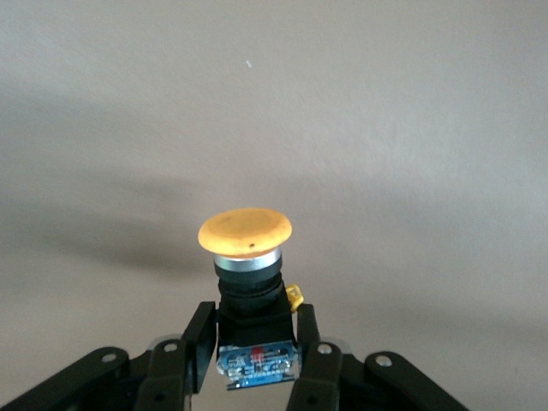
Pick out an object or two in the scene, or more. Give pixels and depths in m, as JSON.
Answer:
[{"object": "button", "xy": [248, 270], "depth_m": 0.130}]

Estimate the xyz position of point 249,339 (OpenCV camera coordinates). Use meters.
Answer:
(-0.011, 0.055, 0.140)

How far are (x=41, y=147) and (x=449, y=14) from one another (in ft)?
1.059

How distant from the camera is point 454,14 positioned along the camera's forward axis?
262 mm

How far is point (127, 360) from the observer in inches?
4.33

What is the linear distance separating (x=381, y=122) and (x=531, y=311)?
271 millimetres

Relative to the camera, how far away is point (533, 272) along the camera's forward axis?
339 millimetres

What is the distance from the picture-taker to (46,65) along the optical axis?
21.9 centimetres

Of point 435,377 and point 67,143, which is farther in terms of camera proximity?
point 435,377

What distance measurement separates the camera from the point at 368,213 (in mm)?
289

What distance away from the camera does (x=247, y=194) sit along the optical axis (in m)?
0.265

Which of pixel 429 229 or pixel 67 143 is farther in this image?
pixel 429 229

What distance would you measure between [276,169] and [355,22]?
0.416 ft

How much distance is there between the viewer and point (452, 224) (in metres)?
0.307

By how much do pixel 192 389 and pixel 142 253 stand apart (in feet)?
0.527

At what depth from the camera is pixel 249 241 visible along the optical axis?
12.7 centimetres

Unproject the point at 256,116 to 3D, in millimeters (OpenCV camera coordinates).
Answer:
(-15, -71, 252)

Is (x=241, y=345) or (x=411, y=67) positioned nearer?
(x=241, y=345)
